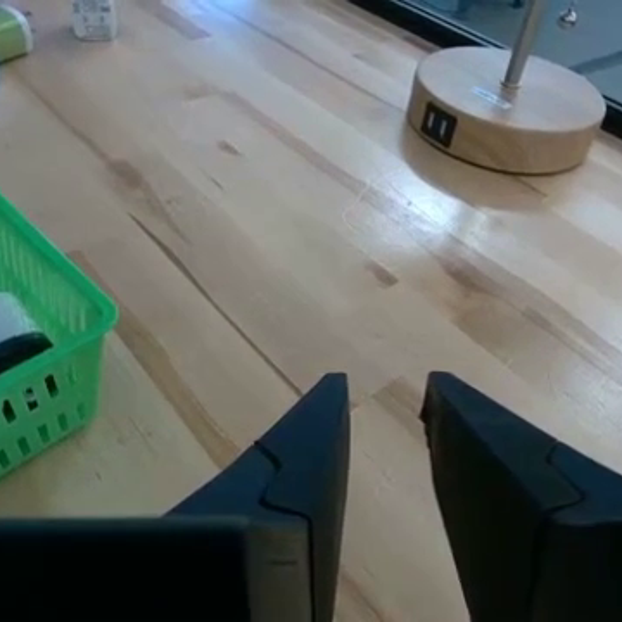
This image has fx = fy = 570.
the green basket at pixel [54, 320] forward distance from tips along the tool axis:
4 in
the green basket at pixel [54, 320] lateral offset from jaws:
left: 5 in
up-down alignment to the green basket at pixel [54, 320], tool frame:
down: 1 in
